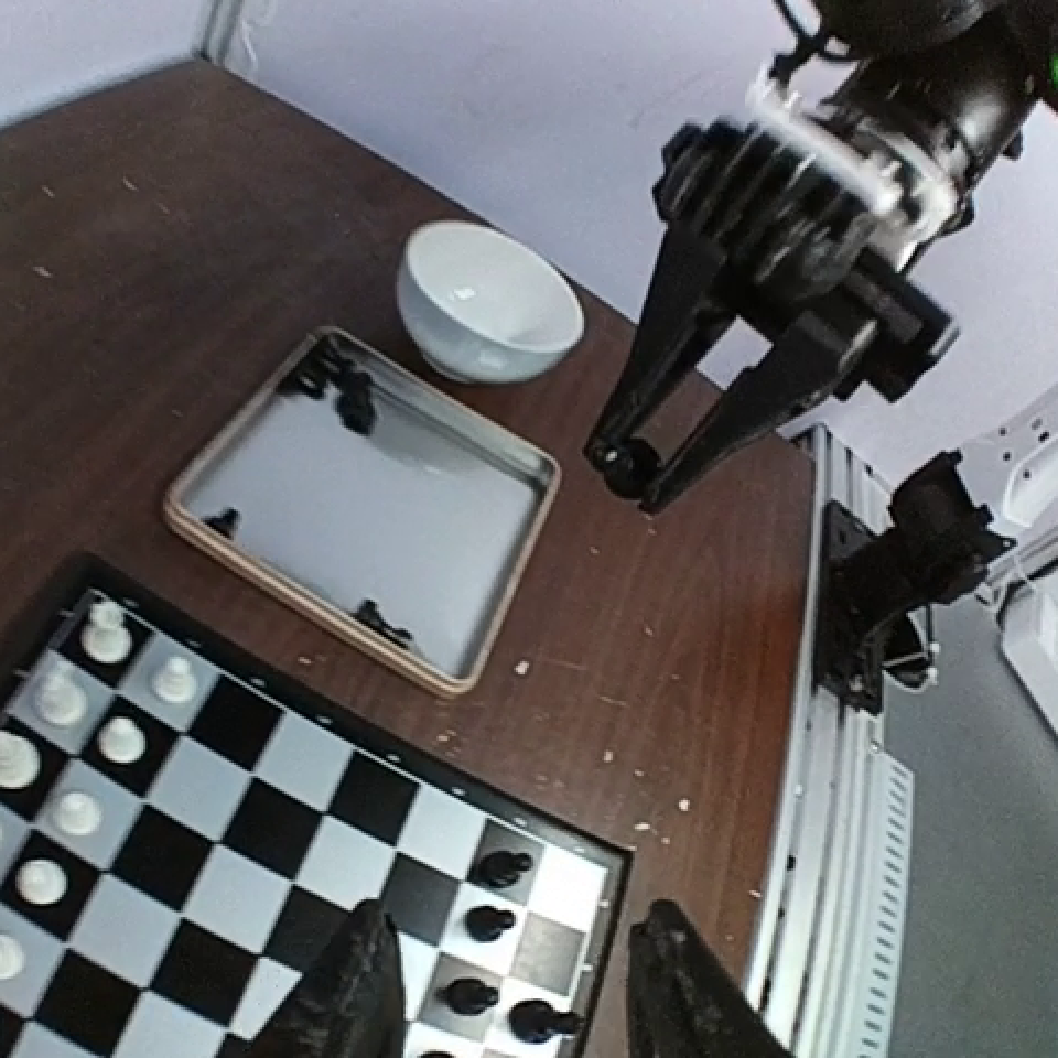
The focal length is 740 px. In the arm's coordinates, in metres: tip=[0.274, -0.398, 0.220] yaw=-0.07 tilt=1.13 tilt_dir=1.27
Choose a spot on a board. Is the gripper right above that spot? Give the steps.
Board: pixel (272, 810)
Going straight down, the gripper lands at: (284, 983)
Error right in the image ≈ -0.012 m
Error up in the image ≈ 0.066 m
Image right, in the arm's axes = (cos(yaw), sin(yaw)) = (cos(-0.07), sin(-0.07)) = (0.998, -0.070)
Image up, in the arm's axes = (-sin(yaw), cos(yaw)) = (0.070, 0.998)
Move = error right · image right + error up · image up = -0.012 · (0.998, -0.070) + 0.066 · (0.070, 0.998) = (-0.007, 0.067) m
New position = tip + move = (0.274, -0.398) + (-0.007, 0.067) = (0.267, -0.331) m
Distance to move = √((-0.007)² + 0.067²) = 0.067 m
Lined up (within 0.02 m)? 0.067 ≥ 0.02, so no
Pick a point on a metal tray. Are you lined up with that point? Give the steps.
Metal tray: pixel (413, 516)
Going straight down, the gripper lands at: (284, 983)
Error right in the image ≈ 0.036 m
Error up in the image ≈ 0.238 m
Image right, in the arm's axes = (cos(yaw), sin(yaw)) = (cos(-0.07), sin(-0.07)) = (0.998, -0.070)
Image up, in the arm's axes = (-sin(yaw), cos(yaw)) = (0.070, 0.998)
Move = error right · image right + error up · image up = 0.036 · (0.998, -0.070) + 0.238 · (0.070, 0.998) = (0.053, 0.235) m
New position = tip + move = (0.274, -0.398) + (0.053, 0.235) = (0.327, -0.163) m
Distance to move = √(0.053² + 0.235²) = 0.241 m
Lined up (within 0.02 m)? 0.241 ≥ 0.02, so no
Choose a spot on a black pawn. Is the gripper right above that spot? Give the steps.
Black pawn: pixel (536, 1023)
Going straight down, the gripper lands at: (284, 983)
Error right in the image ≈ 0.101 m
Error up in the image ≈ -0.010 m
Image right, in the arm's axes = (cos(yaw), sin(yaw)) = (cos(-0.07), sin(-0.07)) = (0.998, -0.070)
Image up, in the arm's axes = (-sin(yaw), cos(yaw)) = (0.070, 0.998)
Move = error right · image right + error up · image up = 0.101 · (0.998, -0.070) + (-0.010) · (0.070, 0.998) = (0.100, -0.017) m
New position = tip + move = (0.274, -0.398) + (0.100, -0.017) = (0.374, -0.415) m
Distance to move = √(0.100² + (-0.017)²) = 0.101 m
Lined up (within 0.02 m)? 0.101 ≥ 0.02, so no
